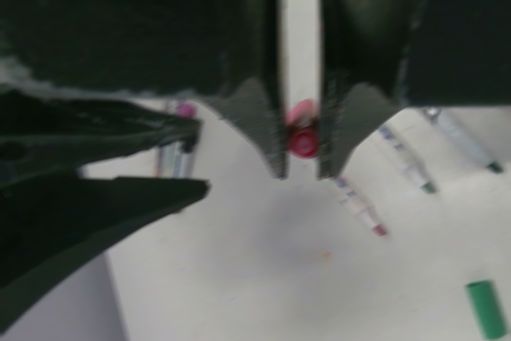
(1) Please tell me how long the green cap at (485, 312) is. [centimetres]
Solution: 3.2
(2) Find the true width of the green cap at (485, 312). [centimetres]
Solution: 1.4
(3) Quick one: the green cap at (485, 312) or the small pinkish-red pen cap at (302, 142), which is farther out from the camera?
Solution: green cap
